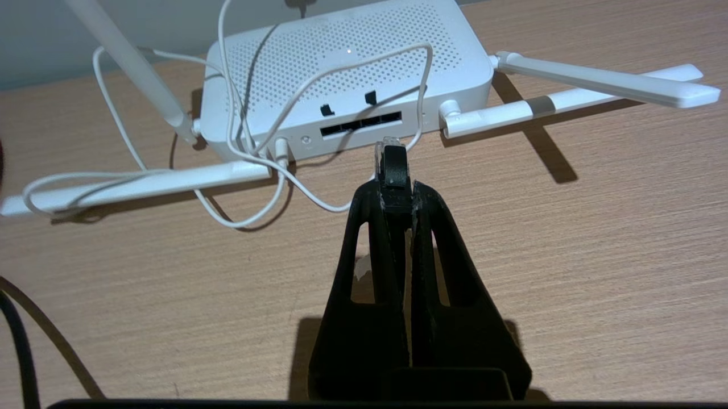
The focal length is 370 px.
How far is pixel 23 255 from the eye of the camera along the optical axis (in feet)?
0.818

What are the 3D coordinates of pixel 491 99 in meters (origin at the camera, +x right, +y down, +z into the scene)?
(0.095, -0.083, 0.273)

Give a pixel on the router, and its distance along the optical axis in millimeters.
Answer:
(346,73), 257 millimeters

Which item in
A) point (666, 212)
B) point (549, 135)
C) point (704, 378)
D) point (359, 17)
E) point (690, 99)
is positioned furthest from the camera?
point (359, 17)

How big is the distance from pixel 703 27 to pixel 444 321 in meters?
0.362

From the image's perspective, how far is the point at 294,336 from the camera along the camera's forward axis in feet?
0.647

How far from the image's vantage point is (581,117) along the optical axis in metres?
0.251

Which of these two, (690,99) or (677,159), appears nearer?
(690,99)

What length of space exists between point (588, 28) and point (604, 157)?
0.143 m

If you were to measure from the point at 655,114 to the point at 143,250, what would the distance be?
13.73 inches

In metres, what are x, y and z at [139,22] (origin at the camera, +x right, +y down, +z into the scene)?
(-0.194, -0.163, 0.316)

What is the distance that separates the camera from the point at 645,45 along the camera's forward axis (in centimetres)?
28.3

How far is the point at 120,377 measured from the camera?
0.647ft

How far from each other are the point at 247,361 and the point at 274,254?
62mm

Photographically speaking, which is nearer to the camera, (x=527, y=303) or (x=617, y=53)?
(x=527, y=303)

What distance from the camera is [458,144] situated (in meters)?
0.253

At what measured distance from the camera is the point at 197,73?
0.338 meters

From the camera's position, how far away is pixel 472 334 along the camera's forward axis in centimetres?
7.6
